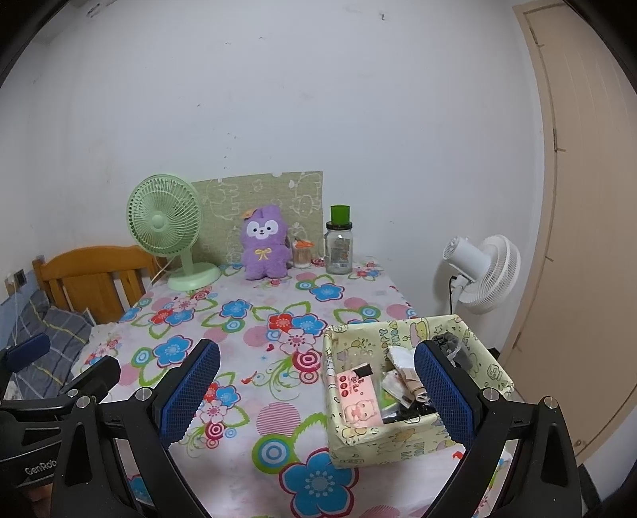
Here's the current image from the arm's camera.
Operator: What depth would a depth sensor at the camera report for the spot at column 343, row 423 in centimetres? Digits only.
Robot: 18.0
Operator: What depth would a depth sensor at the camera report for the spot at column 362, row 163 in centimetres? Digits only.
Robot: 72.0
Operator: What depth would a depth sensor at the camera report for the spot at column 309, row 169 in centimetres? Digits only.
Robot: 71.6
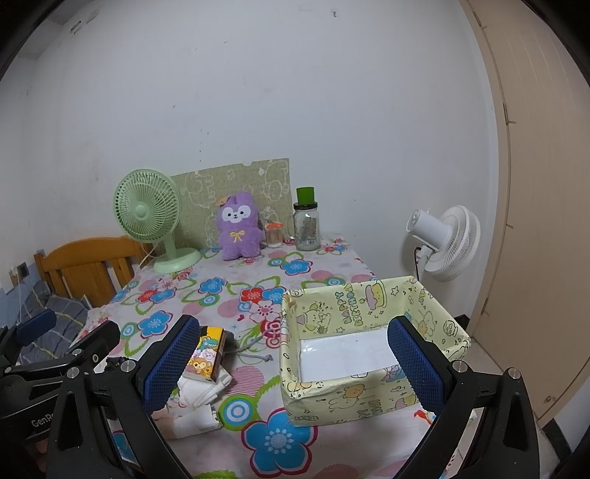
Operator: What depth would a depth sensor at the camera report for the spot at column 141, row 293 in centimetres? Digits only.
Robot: 52.7
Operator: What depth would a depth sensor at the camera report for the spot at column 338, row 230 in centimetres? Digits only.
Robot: 84.0
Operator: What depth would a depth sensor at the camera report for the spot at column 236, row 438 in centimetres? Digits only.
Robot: 19.4
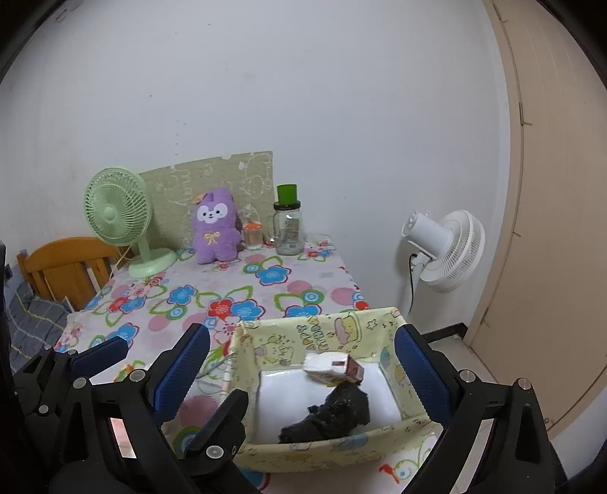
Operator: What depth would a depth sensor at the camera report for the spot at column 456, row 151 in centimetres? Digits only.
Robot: 69.9
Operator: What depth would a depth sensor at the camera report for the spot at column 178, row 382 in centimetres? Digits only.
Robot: 7.5
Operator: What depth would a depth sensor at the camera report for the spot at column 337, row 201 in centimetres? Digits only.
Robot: 75.2
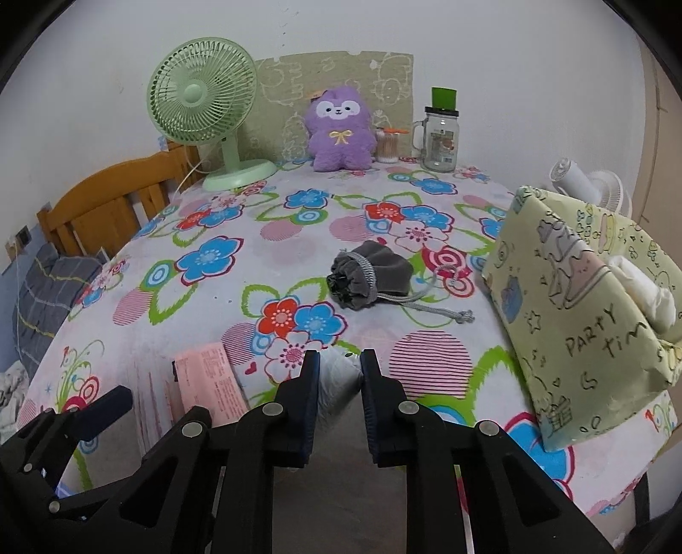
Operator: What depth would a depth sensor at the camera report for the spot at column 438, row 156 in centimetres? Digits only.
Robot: 46.7
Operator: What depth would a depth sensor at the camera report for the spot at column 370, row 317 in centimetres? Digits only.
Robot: 20.0
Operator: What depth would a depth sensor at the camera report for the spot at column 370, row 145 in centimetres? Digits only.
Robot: 48.5
